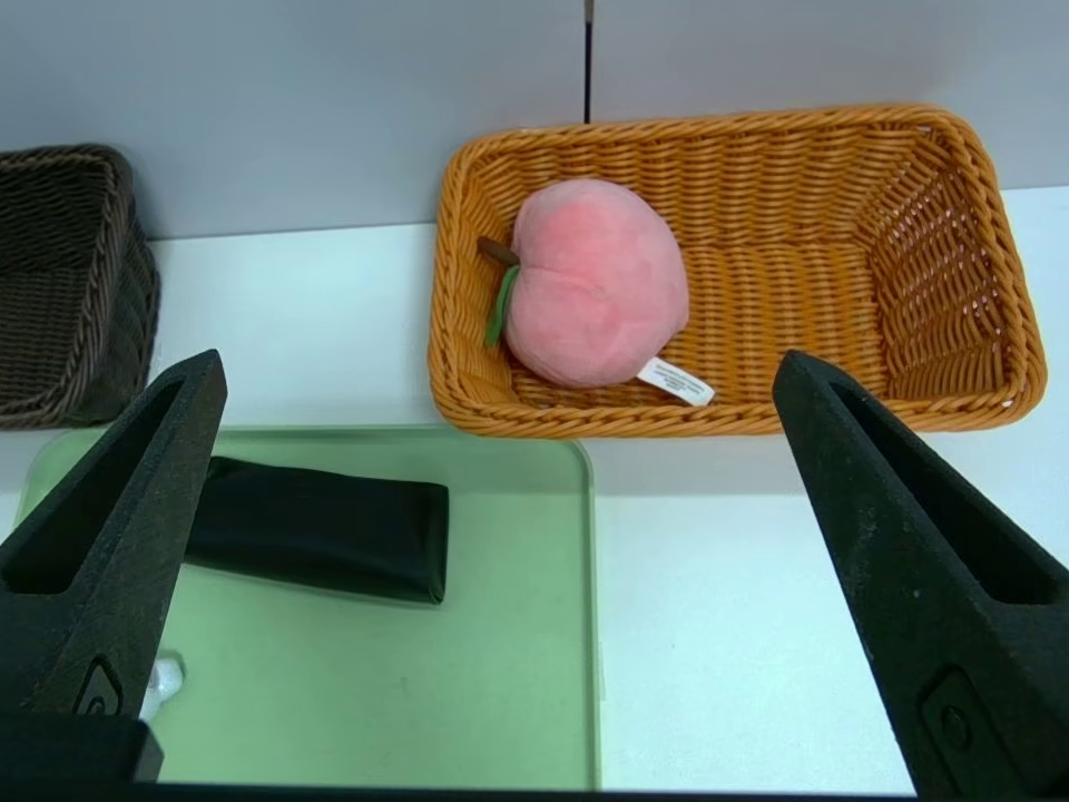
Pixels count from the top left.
which is tinier in reality, the pink plush peach @ x=599, y=304 or the orange-tan basket @ x=826, y=204? Answer: the pink plush peach
To get to the pink plush peach @ x=599, y=304, must the green tray @ x=352, y=688 move right or left in the picture? Answer: right
Someone wants to drag the orange-tan basket @ x=826, y=204 to the pink plush peach @ x=599, y=304. Do they drag it right or left in the picture? Answer: left
Which horizontal direction in the frame leads the black pouch @ x=312, y=527 to the orange-tan basket @ x=826, y=204? Answer: right
which way does the green tray @ x=352, y=688 move in the image to get to the pink plush peach @ x=599, y=304, up or down? Answer: up
Please state whether the black pouch @ x=312, y=527 is down or up from the orange-tan basket @ x=826, y=204 in the image frame. Answer: down
